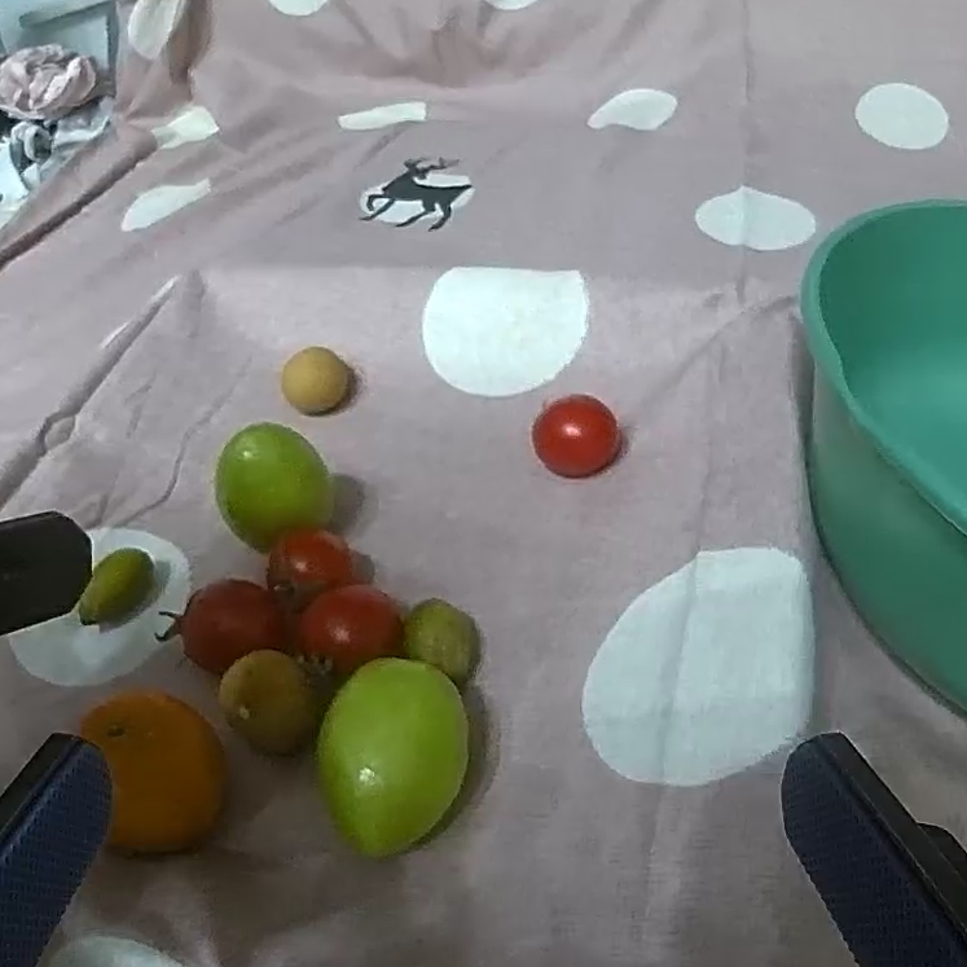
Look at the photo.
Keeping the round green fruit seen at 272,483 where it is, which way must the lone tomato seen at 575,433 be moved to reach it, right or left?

Left.

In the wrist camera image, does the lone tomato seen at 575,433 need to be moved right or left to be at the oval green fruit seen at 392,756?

Left.

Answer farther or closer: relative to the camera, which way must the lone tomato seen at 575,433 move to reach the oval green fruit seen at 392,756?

Closer.

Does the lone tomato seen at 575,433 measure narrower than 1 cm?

No.

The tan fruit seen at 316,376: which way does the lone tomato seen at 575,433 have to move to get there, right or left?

Left.

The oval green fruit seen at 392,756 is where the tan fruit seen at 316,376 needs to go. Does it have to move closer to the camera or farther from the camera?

Closer.

